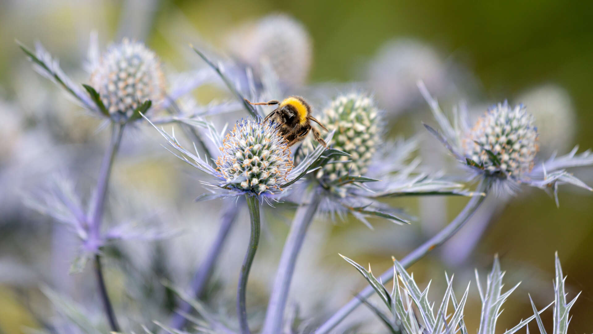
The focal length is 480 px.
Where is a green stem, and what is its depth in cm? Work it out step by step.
Pixel: (413, 256)
Edge pixels: (315, 333), (491, 181)
Size in pixels = √((491 − 315)² + (333 − 181)²) = 233 px
Actual size ≈ 5.4 cm
Distance = focal length × actual size / size in pixels = 480 × 5.4 / 233 = 11.1 cm
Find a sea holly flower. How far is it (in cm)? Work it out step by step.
Pixel: (126, 83)
Edge pixels: (19, 45), (237, 106)
Size in pixels = √((237 − 19)² + (106 − 45)²) = 226 px
Actual size ≈ 5.9 cm
Distance = focal length × actual size / size in pixels = 480 × 5.9 / 226 = 12.5 cm
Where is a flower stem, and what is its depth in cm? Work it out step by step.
Pixel: (99, 214)
Edge pixels: (112, 328), (114, 122)
Size in pixels = √((114 − 112)² + (328 − 122)²) = 206 px
Actual size ≈ 5.1 cm
Distance = focal length × actual size / size in pixels = 480 × 5.1 / 206 = 11.9 cm
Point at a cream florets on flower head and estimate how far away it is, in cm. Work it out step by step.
Pixel: (348, 137)
Edge pixels: (332, 187), (362, 94)
Size in pixels = √((362 − 332)² + (187 − 94)²) = 98 px
Actual size ≈ 2.5 cm
Distance = focal length × actual size / size in pixels = 480 × 2.5 / 98 = 12.2 cm
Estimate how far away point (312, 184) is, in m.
0.118
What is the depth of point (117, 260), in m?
0.150
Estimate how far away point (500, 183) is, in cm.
12.1
